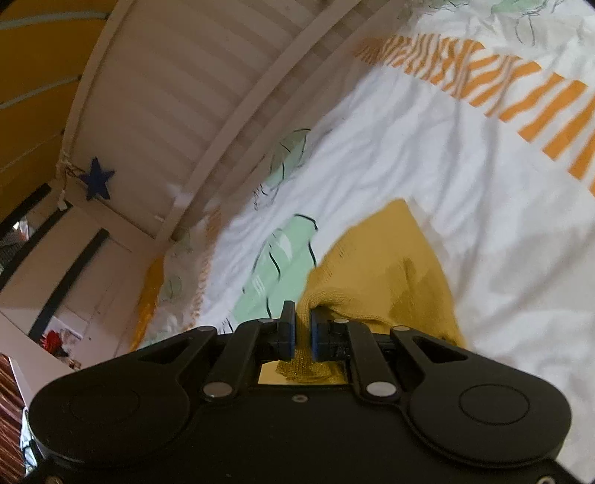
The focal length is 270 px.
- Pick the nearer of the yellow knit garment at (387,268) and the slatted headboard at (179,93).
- The yellow knit garment.
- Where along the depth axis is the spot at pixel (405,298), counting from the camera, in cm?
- 17.8 cm.
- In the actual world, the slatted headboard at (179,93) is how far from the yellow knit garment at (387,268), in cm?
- 111.2 cm.
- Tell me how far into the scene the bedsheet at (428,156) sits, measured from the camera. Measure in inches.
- 10.1 in.
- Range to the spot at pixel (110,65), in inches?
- 32.0 in.
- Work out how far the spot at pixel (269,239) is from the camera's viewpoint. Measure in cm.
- 49.3 cm.
